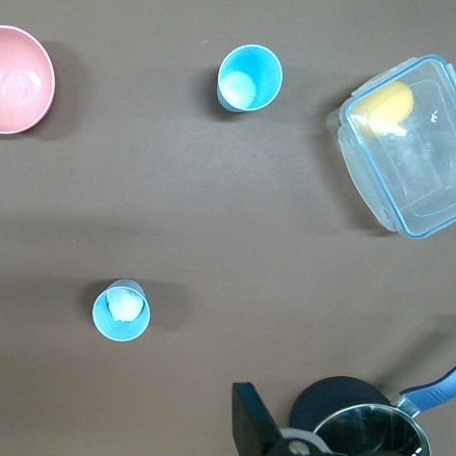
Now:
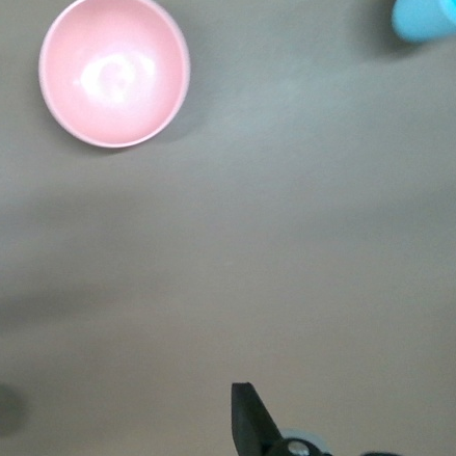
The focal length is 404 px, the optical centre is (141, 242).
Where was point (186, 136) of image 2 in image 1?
[59, 140]
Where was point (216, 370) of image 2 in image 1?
[52, 323]
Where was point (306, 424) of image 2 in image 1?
[114, 385]
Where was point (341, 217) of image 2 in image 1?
[163, 226]
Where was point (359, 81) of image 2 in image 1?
[190, 130]
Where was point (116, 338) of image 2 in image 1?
out of view
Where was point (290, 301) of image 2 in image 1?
[116, 282]
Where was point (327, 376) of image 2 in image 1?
[136, 349]
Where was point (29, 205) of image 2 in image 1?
out of view
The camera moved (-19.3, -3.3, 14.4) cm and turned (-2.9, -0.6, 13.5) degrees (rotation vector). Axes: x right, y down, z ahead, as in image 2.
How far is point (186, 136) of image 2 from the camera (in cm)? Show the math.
Same point in image 1: (59, 140)
Lens distortion: small
Without the rotation = (59, 140) rotated by (2.9, 0.6, -13.5) degrees = (38, 140)
Disparity in x = 38 - 186 = -148 px
Pixels from centre = 38 - 141 = -103 px
Depth = (focal length × move right - pixels from centre × move ahead) / disparity = (404 × (-19.3) - (-103) × 14.4) / (-148) = (-7797.2 - (-1483.2)) / (-148) = -6314 / (-148) = 42.7 cm
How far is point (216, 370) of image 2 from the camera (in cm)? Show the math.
Same point in image 1: (52, 323)
Lens distortion: small
Without the rotation = (52, 323) rotated by (2.9, 0.6, -13.5) degrees = (76, 320)
Disparity in x = 76 - 216 = -140 px
Pixels from centre = 76 - 141 = -65 px
Depth = (focal length × move right - pixels from centre × move ahead) / disparity = (404 × (-19.3) - (-65) × 14.4) / (-140) = (-7797.2 - (-936)) / (-140) = -6861.2 / (-140) = 49.0 cm
